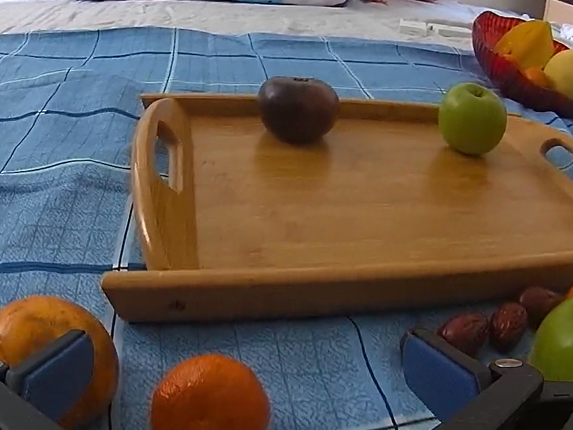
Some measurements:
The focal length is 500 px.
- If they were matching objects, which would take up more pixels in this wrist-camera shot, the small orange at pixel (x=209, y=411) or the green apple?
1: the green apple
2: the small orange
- 2
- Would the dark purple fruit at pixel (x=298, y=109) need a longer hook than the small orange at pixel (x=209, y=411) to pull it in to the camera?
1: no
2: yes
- 2
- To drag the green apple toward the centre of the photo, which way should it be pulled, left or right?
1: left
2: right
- 1
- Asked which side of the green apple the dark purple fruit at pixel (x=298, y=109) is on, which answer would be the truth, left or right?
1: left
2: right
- 1
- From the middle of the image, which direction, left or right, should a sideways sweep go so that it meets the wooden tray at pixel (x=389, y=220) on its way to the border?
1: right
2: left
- 1
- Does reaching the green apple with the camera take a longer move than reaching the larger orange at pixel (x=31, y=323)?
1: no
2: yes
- 2
